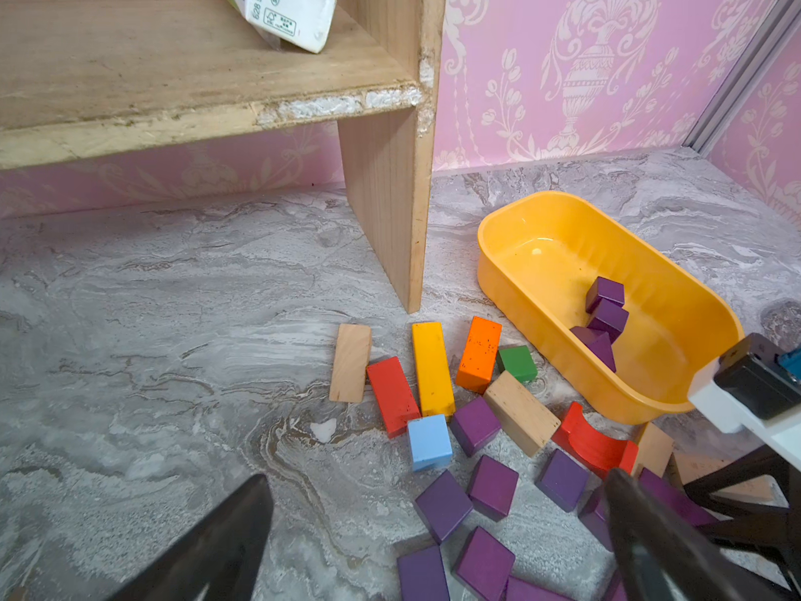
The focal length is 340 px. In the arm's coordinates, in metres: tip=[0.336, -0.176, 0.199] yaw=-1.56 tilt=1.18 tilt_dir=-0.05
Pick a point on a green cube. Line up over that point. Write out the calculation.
Green cube: pixel (514, 357)
Where the gripper would land: (408, 552)
Offset right in the picture ~ 0.095 m
Offset up in the picture ~ 0.143 m
Picture right, in the arm's axes = (cos(yaw), sin(yaw)) = (cos(-1.56), sin(-1.56)) = (0.011, -1.000)
Picture up, in the arm's axes = (-sin(yaw), cos(yaw)) = (1.000, 0.011)
Move = offset right * picture right + offset up * picture up = 0.095 * (0.011, -1.000) + 0.143 * (1.000, 0.011) = (0.144, -0.093) m
Target = tip + move = (0.336, -0.176) + (0.144, -0.093) = (0.480, -0.269) m
Length of the move = sqrt(0.144**2 + (-0.093)**2) = 0.171 m
Lined up before moving (within 0.02 m)? 0.171 >= 0.02, so no
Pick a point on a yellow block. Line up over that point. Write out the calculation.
Yellow block: pixel (437, 401)
Where the gripper would land: (408, 552)
Offset right in the picture ~ 0.021 m
Offset up in the picture ~ 0.100 m
Picture right, in the arm's axes = (cos(yaw), sin(yaw)) = (cos(-1.56), sin(-1.56)) = (0.011, -1.000)
Picture up, in the arm's axes = (-sin(yaw), cos(yaw)) = (1.000, 0.011)
Move = offset right * picture right + offset up * picture up = 0.021 * (0.011, -1.000) + 0.100 * (1.000, 0.011) = (0.100, -0.020) m
Target = tip + move = (0.336, -0.176) + (0.100, -0.020) = (0.436, -0.196) m
Length of the move = sqrt(0.100**2 + (-0.020)**2) = 0.102 m
Lined up before moving (within 0.02 m)? 0.102 >= 0.02, so no
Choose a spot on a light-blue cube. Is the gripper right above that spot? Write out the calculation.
Light-blue cube: pixel (430, 445)
Where the gripper would land: (408, 552)
Offset right in the picture ~ 0.014 m
Offset up in the picture ~ 0.061 m
Picture right, in the arm's axes = (cos(yaw), sin(yaw)) = (cos(-1.56), sin(-1.56)) = (0.011, -1.000)
Picture up, in the arm's axes = (-sin(yaw), cos(yaw)) = (1.000, 0.011)
Move = offset right * picture right + offset up * picture up = 0.014 * (0.011, -1.000) + 0.061 * (1.000, 0.011) = (0.061, -0.013) m
Target = tip + move = (0.336, -0.176) + (0.061, -0.013) = (0.397, -0.189) m
Length of the move = sqrt(0.061**2 + (-0.013)**2) = 0.062 m
Lined up (within 0.02 m)? 0.062 >= 0.02, so no
